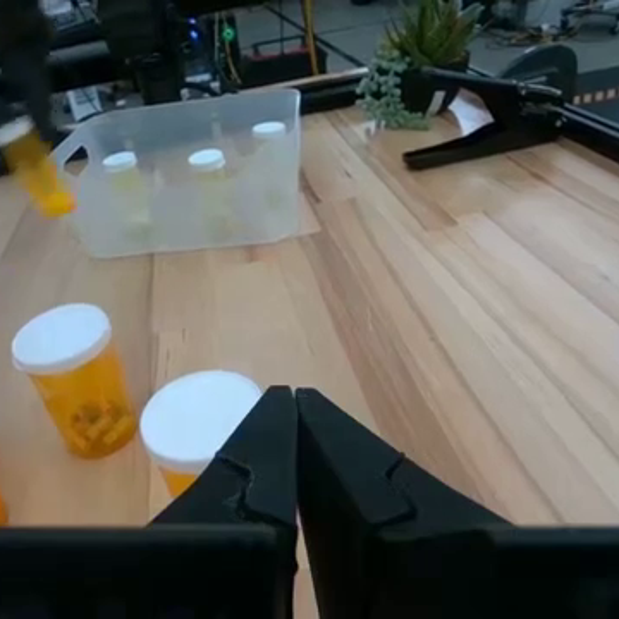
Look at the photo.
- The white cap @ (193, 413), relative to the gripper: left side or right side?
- Left.
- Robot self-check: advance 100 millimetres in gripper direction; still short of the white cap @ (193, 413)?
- no
